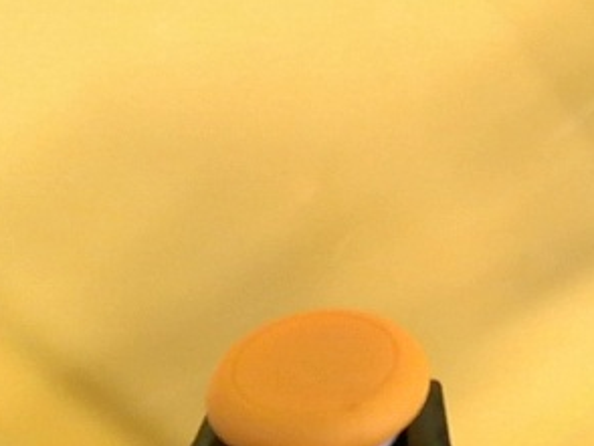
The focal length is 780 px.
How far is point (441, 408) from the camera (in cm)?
14.5
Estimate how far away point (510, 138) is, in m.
0.244
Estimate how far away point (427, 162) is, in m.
0.244
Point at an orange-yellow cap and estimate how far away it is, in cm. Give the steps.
Position in the image: (316, 388)
Endpoints: (209, 390), (427, 390)
Size in the image = 427 - 209 = 218 px
Real size ~ 3.7 cm
Distance from the camera = focal length * real size / size in the image = 780 * 3.7 / 218 = 13.2 cm
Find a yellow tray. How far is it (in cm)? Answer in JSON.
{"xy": [172, 11], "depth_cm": 21.9}
